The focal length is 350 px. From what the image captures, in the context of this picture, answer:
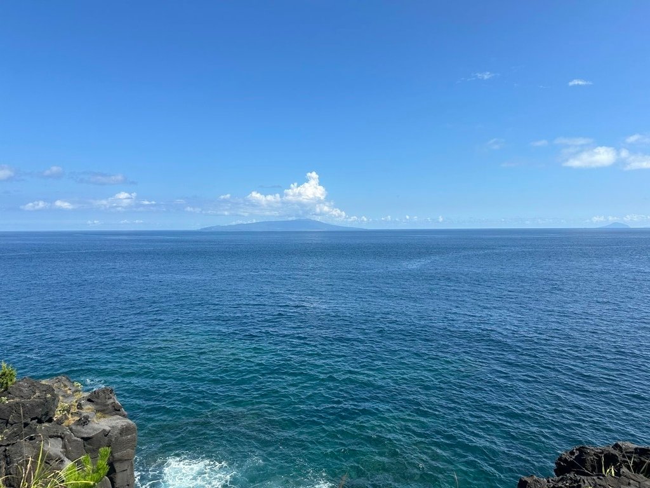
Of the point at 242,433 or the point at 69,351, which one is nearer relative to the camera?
the point at 242,433

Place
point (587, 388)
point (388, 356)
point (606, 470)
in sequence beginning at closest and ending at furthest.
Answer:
point (606, 470) < point (587, 388) < point (388, 356)

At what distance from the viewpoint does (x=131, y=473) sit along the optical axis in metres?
36.3

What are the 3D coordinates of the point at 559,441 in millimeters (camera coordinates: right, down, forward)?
(28691, 24188, 42812)

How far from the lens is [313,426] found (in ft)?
153

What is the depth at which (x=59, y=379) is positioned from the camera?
48906mm

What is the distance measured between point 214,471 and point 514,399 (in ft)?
140

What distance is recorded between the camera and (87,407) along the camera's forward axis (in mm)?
40281

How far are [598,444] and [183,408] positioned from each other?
5436 centimetres

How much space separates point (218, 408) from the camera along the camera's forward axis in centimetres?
5094

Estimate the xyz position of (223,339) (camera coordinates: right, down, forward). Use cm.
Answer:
(-2191, 2068, 7575)

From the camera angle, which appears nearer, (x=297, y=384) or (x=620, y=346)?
(x=297, y=384)

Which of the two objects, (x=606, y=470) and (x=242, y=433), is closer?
(x=606, y=470)

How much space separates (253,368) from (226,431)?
55.4 feet

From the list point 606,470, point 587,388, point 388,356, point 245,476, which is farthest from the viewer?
point 388,356

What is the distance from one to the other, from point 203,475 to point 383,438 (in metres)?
21.7

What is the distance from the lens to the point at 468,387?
55.7 m

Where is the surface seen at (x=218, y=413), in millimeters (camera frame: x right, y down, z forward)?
(-15047, 24031, 49531)

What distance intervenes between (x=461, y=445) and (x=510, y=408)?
39.1 feet

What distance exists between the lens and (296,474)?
38.8 metres

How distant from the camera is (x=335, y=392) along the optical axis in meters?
55.0

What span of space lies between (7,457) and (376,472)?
34351mm

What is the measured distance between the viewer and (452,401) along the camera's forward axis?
5203 centimetres
